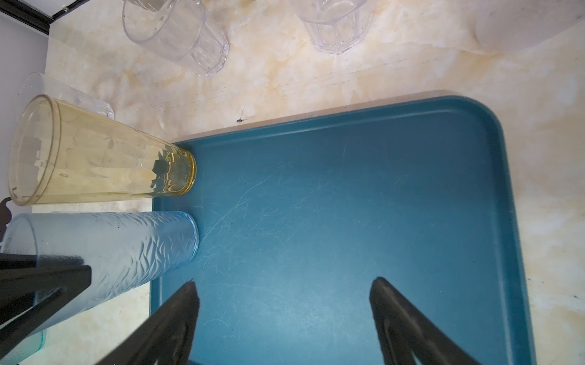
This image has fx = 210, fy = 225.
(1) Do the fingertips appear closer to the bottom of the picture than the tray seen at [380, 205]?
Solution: Yes.
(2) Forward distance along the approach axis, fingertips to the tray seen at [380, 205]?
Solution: Looks like 101 millimetres.
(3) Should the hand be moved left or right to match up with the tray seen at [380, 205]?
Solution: Right, I think.
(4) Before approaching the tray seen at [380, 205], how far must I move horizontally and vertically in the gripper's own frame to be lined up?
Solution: Shift 88 millimetres to the right and 22 millimetres down.
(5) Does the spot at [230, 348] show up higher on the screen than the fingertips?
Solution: No.
